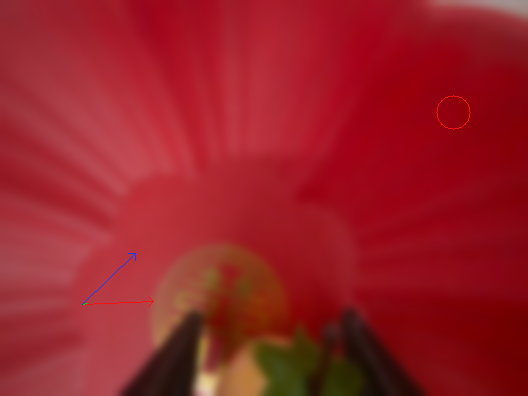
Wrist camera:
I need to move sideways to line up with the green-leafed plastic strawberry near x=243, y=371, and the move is 0.7 cm to the left.
